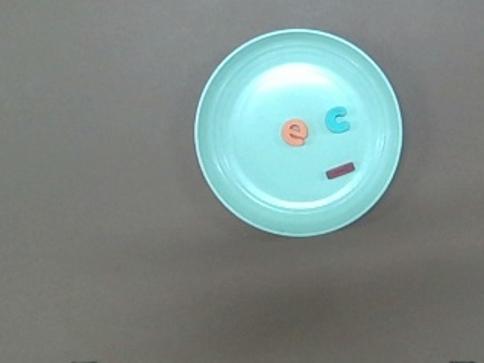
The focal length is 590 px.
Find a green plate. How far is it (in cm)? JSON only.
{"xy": [302, 176], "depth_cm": 58.0}
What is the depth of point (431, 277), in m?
0.597
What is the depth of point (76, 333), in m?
0.603
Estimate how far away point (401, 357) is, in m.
0.605
